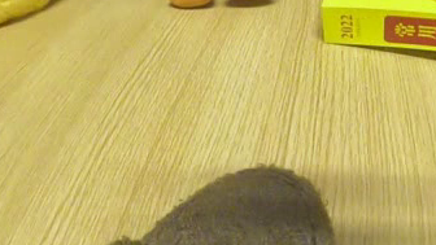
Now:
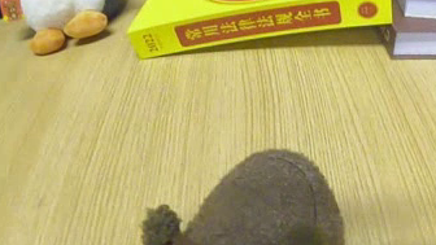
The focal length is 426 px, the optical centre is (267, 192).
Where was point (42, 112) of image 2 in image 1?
[192, 82]
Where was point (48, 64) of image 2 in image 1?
[190, 20]
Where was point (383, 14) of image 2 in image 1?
out of view
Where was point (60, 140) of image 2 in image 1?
[226, 128]
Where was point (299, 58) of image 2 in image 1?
out of view
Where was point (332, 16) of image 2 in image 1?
out of view
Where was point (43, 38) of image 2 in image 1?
out of view
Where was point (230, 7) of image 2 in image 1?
out of view
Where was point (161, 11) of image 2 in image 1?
out of view
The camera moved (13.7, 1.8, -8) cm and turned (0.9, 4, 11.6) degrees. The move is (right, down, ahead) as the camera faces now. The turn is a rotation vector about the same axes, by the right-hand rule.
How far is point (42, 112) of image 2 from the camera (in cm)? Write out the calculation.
In image 1: (192, 82)
Lens distortion: too large to triangulate
Depth ≈ 39.7 cm
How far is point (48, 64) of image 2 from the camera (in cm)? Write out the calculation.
In image 1: (190, 20)
Lens distortion: too large to triangulate
Depth ≈ 45.9 cm
